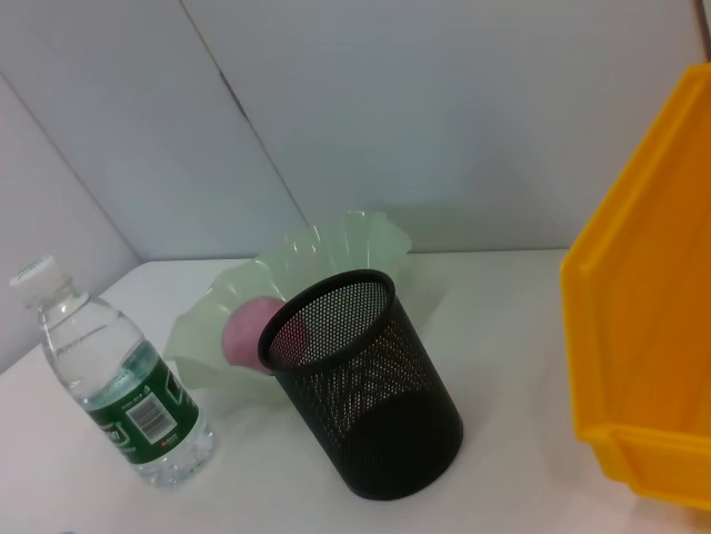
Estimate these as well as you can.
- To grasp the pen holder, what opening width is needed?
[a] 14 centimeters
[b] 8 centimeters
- b
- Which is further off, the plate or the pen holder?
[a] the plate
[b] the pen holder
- a
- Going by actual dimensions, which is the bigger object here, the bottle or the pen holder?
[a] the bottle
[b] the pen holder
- a
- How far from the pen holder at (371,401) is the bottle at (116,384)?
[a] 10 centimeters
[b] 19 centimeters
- b
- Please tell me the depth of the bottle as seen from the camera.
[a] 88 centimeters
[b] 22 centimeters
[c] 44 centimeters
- c
